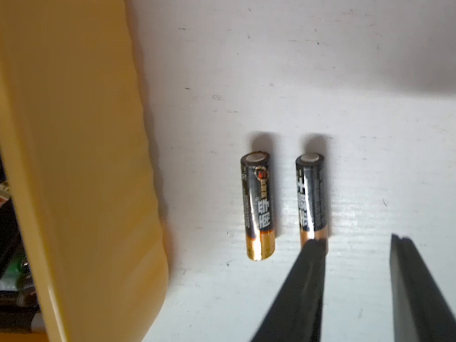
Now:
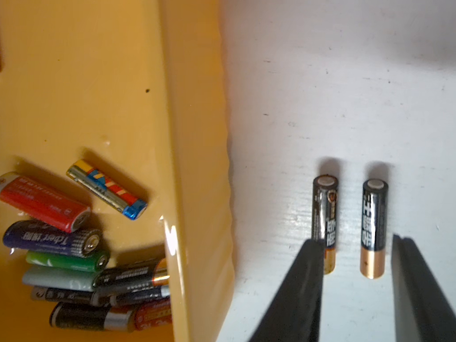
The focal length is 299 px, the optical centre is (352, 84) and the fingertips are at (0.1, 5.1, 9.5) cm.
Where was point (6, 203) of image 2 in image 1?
out of view
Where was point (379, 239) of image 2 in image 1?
[316, 217]
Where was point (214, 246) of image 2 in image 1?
[117, 241]
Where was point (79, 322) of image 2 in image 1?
[4, 325]
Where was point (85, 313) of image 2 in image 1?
[11, 315]
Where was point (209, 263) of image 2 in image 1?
[106, 262]
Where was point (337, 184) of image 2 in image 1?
[269, 161]
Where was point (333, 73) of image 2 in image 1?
[255, 37]
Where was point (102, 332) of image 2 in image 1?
[28, 335]
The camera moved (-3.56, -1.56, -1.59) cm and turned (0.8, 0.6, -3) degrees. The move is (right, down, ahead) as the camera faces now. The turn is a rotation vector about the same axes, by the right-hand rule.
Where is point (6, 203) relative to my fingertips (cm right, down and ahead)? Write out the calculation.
In image 1: out of view, so can't triangulate
Depth by eye ≈ 16.1 cm
Right of the camera ≈ -18.7 cm
Down from the camera ≈ 6.0 cm
Offset = (right, down, depth) - fingertips = (-18.7, 6.0, 16.1) - (0.1, 5.1, 9.5) = (-18.8, 0.9, 6.6) cm
Would the fingertips close on that exact spot? no
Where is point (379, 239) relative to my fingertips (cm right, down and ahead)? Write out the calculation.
In image 1: (316, 217)
Lens distortion: small
Without the rotation = (316, 217) rotated by (-0.8, -0.6, 3) degrees = (306, 220)
Parallax in x = 306 - 379 = -73 px
Pixels from centre = 306 - 352 = -46 px
Depth = (focal length · move right - pixels from centre · move ahead) / parallax = (299 · (-3.56) - (-46) · (-1.59)) / (-73) = (-1064.44 - 73.14) / (-73) = -1137.58 / (-73) = 15.6 cm
Right of the camera ≈ 1.4 cm
Down from the camera ≈ 7.5 cm
Offset = (right, down, depth) - fingertips = (1.4, 7.5, 15.6) - (0.1, 5.1, 9.5) = (1.3, 2.4, 6.1) cm
Would the fingertips close on that exact spot? no
